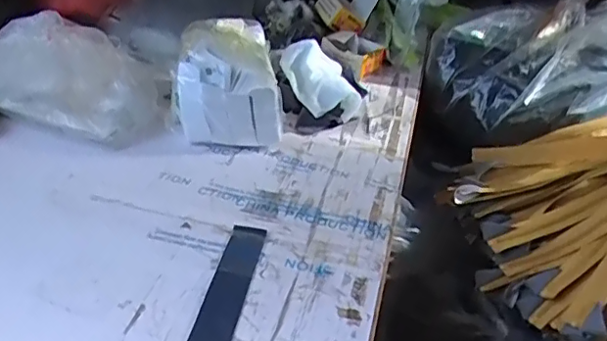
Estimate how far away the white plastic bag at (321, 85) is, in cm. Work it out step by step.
Opposite edges: (293, 43), (345, 122)
True size ≈ 14.3 cm
Size in pixels = √((345 − 293)² + (122 − 43)²) = 95 px
Focal length ≈ 570 px
Depth = focal length × true size / size in pixels = 570 × 14.3 / 95 = 85.8 cm
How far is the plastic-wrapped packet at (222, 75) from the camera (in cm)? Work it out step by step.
Opposite edges: (228, 18), (228, 145)
True size ≈ 17.8 cm
Size in pixels = 145 − 18 = 127 px
Depth = focal length × true size / size in pixels = 570 × 17.8 / 127 = 79.9 cm
